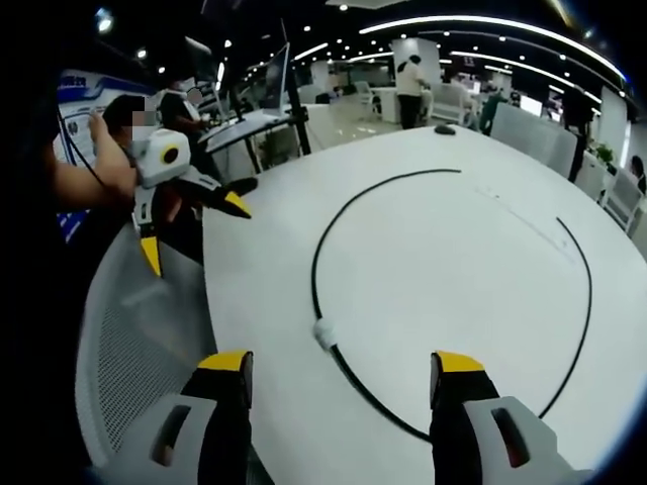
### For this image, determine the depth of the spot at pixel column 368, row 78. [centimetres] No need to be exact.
415 cm

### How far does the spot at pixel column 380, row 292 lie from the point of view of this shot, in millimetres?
261 mm

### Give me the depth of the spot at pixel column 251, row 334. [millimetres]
240 mm

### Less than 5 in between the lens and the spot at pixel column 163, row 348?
nope

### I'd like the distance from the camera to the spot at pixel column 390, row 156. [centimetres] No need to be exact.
56 cm

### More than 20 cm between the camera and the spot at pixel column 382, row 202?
yep

